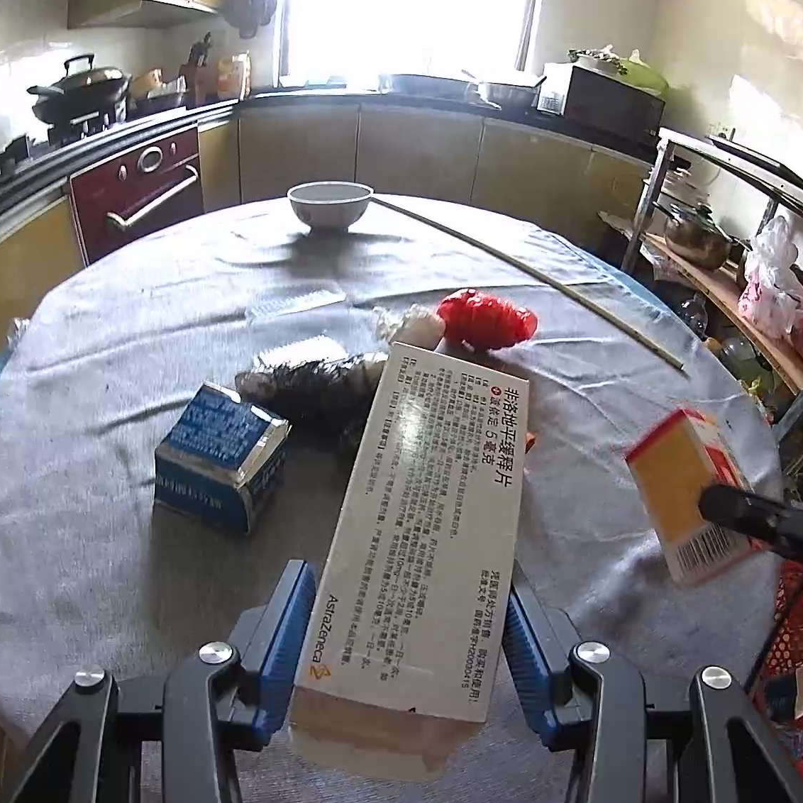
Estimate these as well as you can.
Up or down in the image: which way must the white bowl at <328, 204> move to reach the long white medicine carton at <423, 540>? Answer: down
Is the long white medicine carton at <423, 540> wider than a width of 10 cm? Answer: no
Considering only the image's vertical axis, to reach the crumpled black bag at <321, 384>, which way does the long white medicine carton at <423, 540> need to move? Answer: up
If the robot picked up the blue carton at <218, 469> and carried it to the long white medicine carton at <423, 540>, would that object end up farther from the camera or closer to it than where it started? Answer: closer
